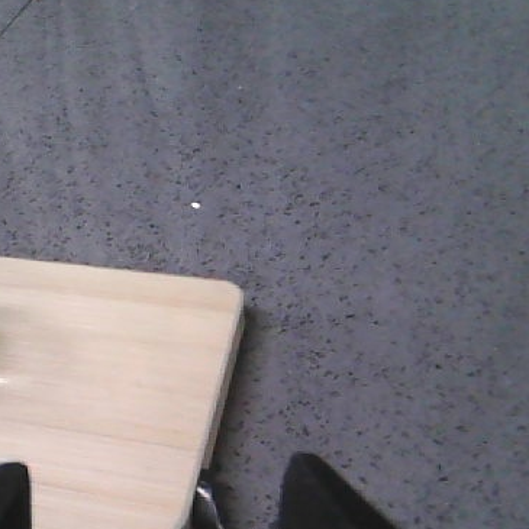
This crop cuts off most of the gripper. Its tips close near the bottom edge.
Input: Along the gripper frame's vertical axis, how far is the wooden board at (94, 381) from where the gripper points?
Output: 3.4 centimetres down
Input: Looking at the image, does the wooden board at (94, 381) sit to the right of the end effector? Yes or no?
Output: No
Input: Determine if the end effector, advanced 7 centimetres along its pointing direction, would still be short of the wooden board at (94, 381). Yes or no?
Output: Yes
